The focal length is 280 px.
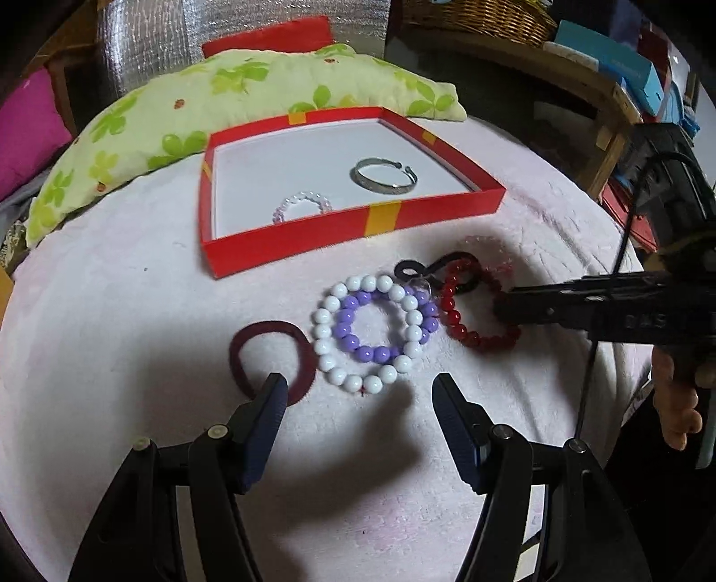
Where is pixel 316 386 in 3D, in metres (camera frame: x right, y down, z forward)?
(-0.022, 0.042, 0.140)

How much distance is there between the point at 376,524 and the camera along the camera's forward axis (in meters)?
0.10

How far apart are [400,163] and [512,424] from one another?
0.851ft

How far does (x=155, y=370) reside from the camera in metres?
0.13

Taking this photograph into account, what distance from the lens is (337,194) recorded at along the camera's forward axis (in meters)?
0.23

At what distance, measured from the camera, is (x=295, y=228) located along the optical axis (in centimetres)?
16.9

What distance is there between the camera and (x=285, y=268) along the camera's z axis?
183mm

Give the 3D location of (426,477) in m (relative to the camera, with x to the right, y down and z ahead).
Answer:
(0.035, 0.086, 0.117)

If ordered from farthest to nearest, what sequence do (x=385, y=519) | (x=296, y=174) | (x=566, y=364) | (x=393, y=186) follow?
(x=296, y=174)
(x=393, y=186)
(x=566, y=364)
(x=385, y=519)

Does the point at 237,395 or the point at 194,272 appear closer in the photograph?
the point at 237,395

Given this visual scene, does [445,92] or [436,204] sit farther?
[445,92]

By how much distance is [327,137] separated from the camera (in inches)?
12.24

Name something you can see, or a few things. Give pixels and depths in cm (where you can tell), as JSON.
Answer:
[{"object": "green leaf-print pillow", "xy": [179, 117], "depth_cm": 26.2}, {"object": "purple bead bracelet", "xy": [385, 331]}, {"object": "clear beaded bracelet", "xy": [304, 207]}, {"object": "silver bangle", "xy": [387, 176]}]

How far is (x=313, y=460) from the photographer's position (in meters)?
0.12

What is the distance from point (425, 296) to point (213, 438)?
0.446 ft

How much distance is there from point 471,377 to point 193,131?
439 millimetres

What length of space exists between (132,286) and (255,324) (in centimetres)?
12.8

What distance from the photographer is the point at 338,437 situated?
12.6 centimetres
